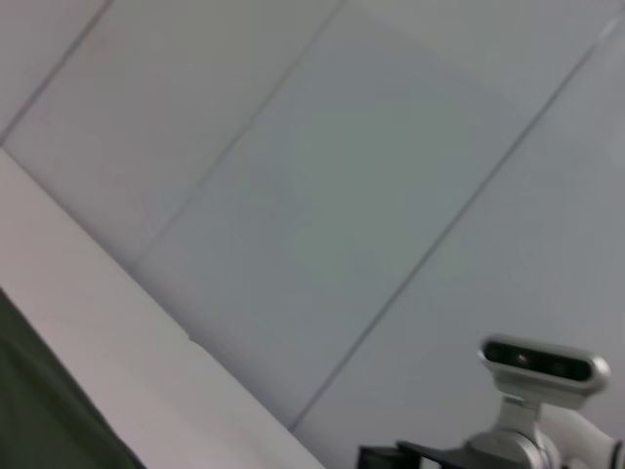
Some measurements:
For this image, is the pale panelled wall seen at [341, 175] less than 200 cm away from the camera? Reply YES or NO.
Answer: YES.
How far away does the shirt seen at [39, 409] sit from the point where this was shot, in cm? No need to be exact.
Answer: ~47 cm.
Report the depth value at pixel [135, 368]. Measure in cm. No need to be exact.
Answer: ~68 cm.
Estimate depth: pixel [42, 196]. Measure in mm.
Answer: ~1069 mm.
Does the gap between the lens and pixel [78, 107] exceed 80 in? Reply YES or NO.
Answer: NO.
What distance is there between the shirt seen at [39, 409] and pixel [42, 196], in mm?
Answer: ~686 mm.
